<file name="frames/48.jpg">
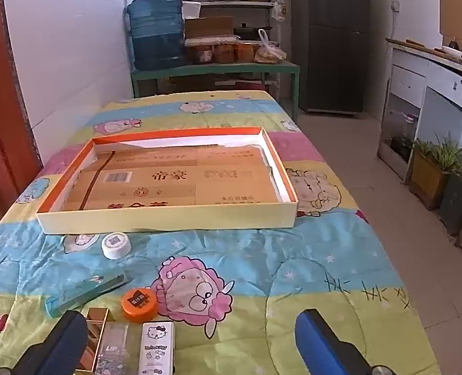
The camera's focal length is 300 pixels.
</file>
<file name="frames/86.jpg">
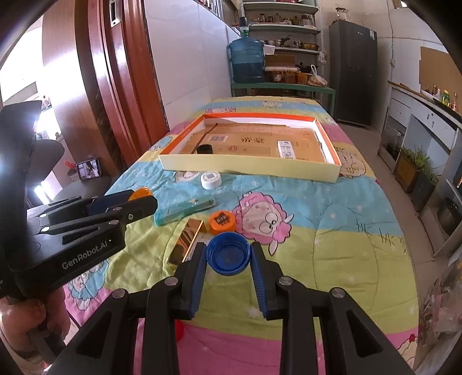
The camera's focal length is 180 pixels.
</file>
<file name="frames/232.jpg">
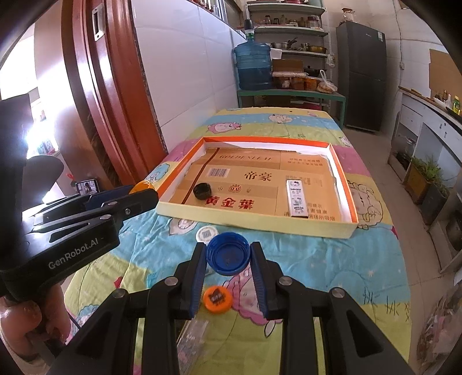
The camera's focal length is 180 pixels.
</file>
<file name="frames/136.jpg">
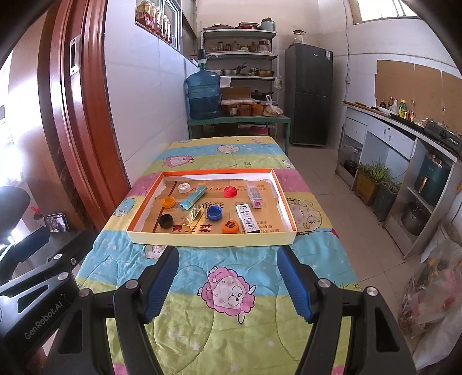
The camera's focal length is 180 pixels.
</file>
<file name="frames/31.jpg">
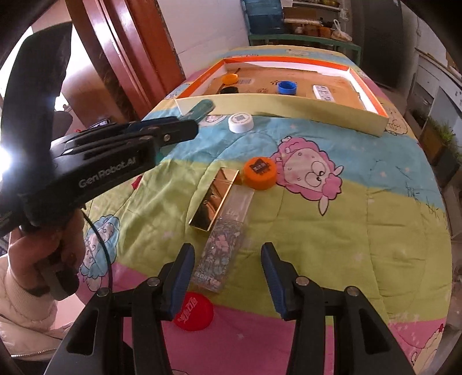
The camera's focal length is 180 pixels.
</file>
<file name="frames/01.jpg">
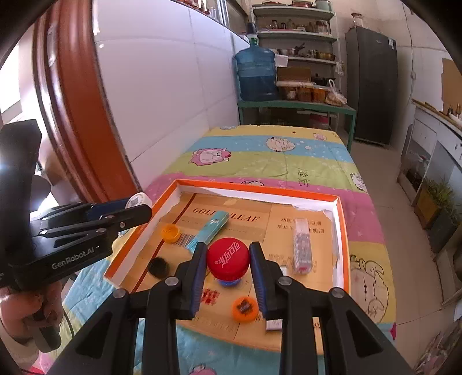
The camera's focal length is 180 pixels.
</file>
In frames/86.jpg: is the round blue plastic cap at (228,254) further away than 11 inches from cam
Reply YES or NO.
NO
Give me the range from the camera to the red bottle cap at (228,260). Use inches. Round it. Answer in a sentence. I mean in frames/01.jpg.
Looking through the camera, the red bottle cap at (228,260) is about 4 inches away.
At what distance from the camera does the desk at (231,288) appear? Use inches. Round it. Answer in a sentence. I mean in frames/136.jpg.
Along the camera's viewing axis, the desk at (231,288) is 9 inches out.
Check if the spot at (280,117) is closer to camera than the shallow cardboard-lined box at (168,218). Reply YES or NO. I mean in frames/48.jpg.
NO
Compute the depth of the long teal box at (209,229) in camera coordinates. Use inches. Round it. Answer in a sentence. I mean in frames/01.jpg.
Judging by eye, the long teal box at (209,229) is 10 inches from the camera.
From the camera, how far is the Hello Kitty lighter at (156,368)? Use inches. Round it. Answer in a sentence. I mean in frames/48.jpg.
The Hello Kitty lighter at (156,368) lies at roughly 7 inches from the camera.
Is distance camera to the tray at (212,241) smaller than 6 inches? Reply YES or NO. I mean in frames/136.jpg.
NO
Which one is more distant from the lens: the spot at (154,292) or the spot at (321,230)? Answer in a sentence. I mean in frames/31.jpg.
Comparing how far the spot at (154,292) and the spot at (321,230) are from the camera, the farther is the spot at (321,230).
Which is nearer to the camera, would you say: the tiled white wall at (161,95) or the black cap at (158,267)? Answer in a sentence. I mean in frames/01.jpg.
Between the tiled white wall at (161,95) and the black cap at (158,267), the lens is nearest to the black cap.
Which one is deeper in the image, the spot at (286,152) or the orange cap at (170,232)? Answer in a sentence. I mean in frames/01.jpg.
In terms of distance to the camera, between the orange cap at (170,232) and the spot at (286,152) the larger belongs to the spot at (286,152).
